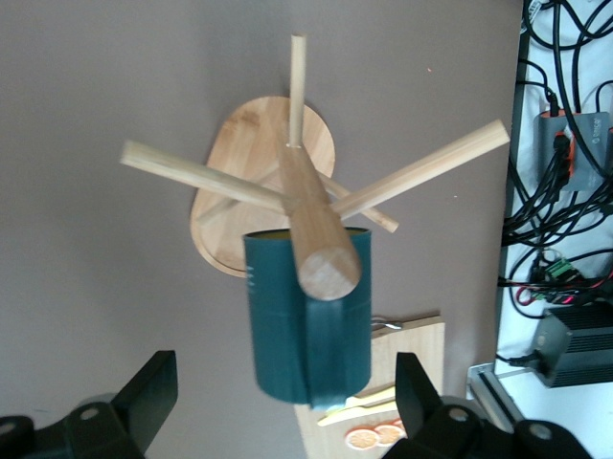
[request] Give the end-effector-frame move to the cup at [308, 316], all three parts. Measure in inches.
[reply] right 0.4 inches / up 0.9 inches / forward 0.4 inches
